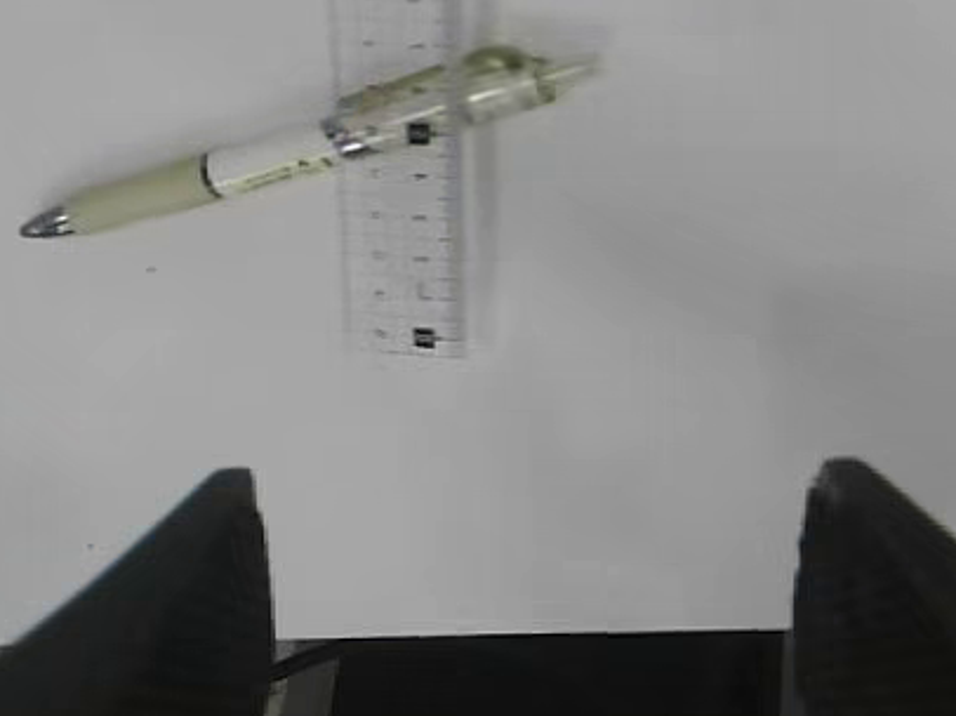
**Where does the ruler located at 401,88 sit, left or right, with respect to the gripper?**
Left.

